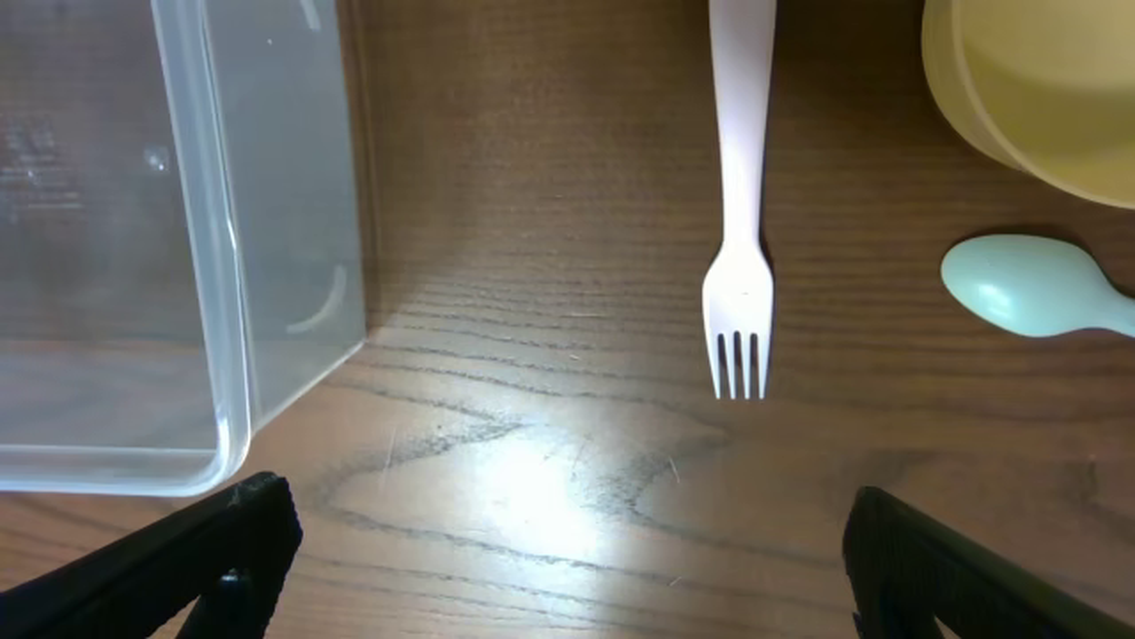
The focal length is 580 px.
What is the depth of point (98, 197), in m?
0.243
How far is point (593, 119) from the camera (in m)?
0.210
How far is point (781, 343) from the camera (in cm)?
21.9
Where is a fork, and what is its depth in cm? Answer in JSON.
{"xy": [738, 41], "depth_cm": 19.2}
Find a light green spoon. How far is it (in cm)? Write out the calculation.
Position in the image: (1025, 281)
Edge pixels: (1038, 238), (1038, 336)
Apparent size = 336 - 238 = 98 px
Physical size ≈ 3.4 cm
Depth = focal length * physical size / apparent size = 580 * 3.4 / 98 = 20.1 cm
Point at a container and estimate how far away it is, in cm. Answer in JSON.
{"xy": [183, 274], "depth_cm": 24.6}
